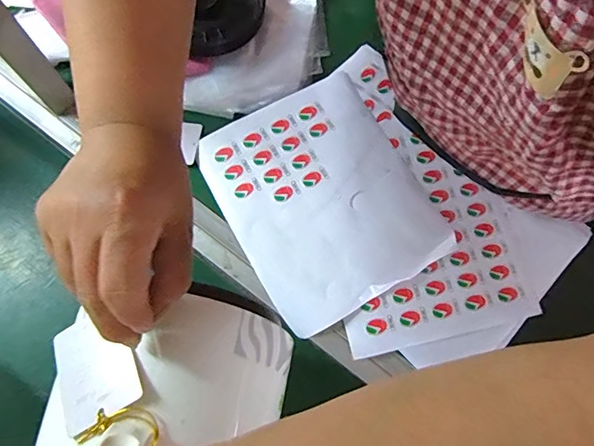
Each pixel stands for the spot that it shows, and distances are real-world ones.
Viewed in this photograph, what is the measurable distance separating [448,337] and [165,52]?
0.340 meters

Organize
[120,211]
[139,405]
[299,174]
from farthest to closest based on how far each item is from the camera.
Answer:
[299,174] > [139,405] > [120,211]

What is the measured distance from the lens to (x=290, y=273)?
1.442 ft

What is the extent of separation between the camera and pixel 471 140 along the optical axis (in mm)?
376

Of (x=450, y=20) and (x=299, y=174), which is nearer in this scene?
(x=450, y=20)

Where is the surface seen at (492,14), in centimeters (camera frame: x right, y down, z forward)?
(10.4, -11.1, 25.2)

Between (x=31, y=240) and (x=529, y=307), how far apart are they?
19.49 inches

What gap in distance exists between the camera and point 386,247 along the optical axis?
454mm

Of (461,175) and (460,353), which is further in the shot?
(461,175)

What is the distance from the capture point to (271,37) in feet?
1.720

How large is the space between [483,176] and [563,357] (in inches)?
9.44

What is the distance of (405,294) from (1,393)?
0.392 m

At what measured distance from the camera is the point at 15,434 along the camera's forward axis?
0.418 meters

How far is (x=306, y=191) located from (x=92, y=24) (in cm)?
25.7

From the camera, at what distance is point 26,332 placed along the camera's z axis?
43.9 cm

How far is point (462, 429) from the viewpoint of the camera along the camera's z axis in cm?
17.8

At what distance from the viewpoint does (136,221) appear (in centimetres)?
21.7

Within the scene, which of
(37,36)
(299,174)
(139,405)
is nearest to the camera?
(139,405)

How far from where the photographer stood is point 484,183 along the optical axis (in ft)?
1.348

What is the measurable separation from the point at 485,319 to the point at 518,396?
27.3 cm

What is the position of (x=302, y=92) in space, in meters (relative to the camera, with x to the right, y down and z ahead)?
(0.006, -0.138, 0.501)

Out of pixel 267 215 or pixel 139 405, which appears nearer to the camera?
pixel 139 405

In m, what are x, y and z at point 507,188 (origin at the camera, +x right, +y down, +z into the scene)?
(0.177, -0.029, 0.392)
